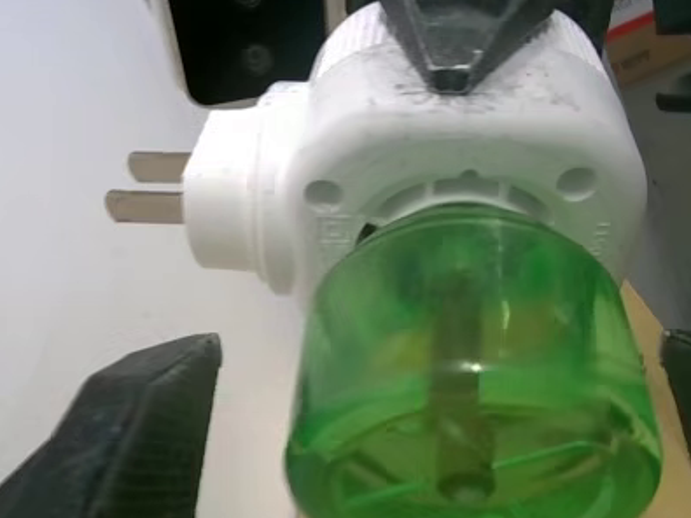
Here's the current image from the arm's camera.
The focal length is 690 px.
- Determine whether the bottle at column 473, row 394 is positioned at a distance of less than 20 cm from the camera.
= yes
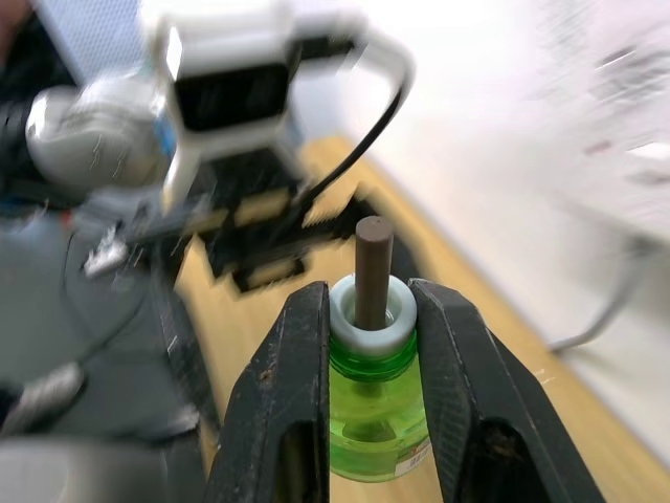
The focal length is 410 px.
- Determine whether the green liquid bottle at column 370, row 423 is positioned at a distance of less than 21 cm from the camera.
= yes
